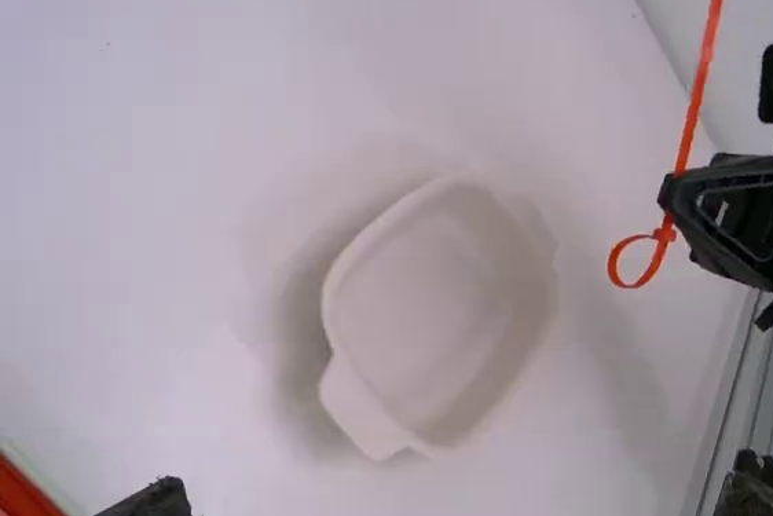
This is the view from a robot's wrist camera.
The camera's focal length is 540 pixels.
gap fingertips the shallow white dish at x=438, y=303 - 11.5 in.
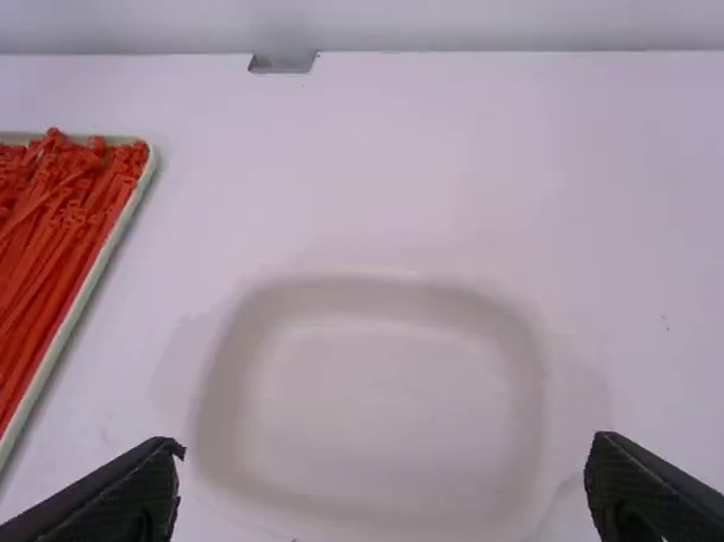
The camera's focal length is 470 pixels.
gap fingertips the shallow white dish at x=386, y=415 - 7.1 in.
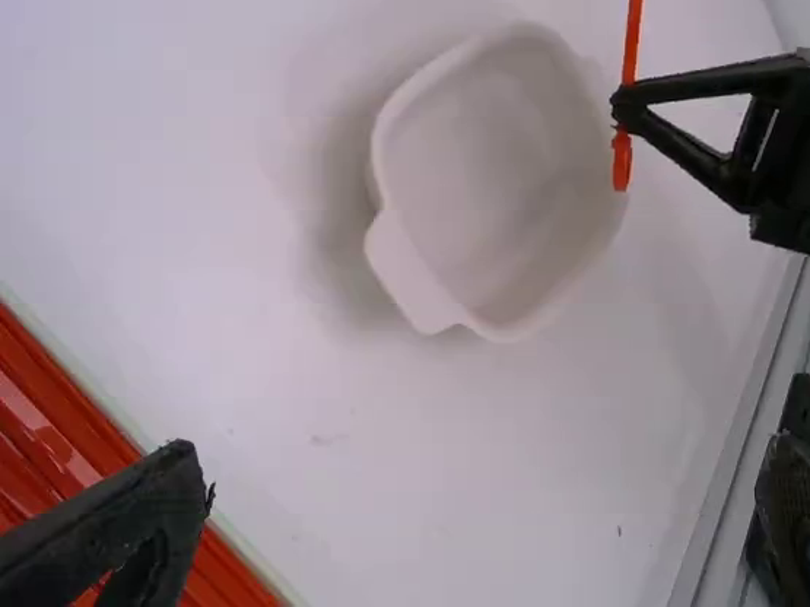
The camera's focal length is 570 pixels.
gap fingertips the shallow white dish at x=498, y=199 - 10.7 in.
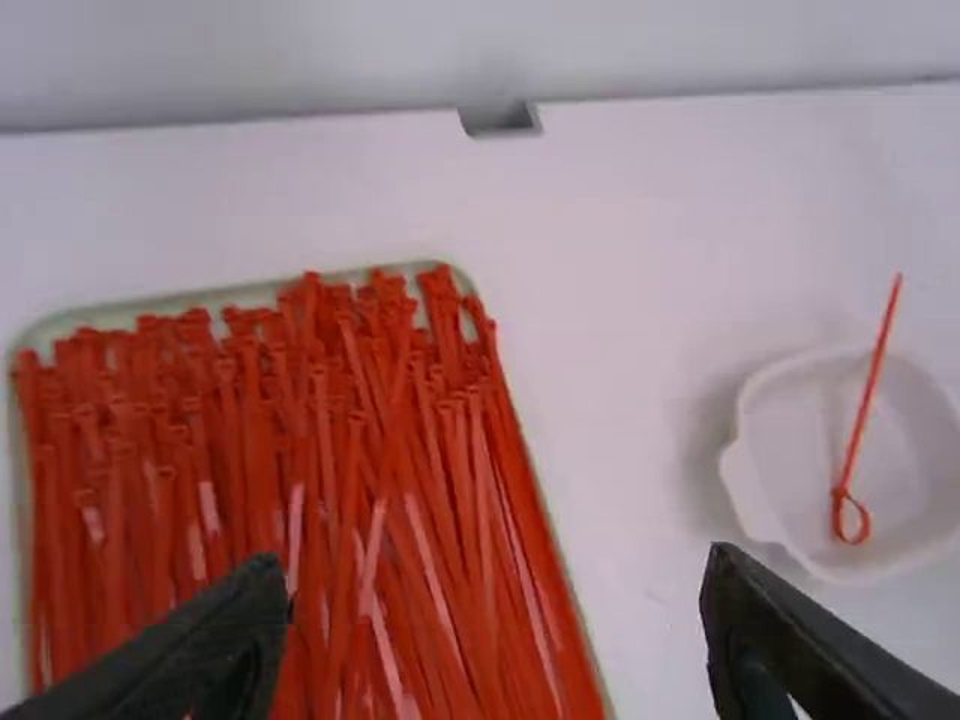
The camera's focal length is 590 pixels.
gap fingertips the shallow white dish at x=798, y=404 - 15.9 in.
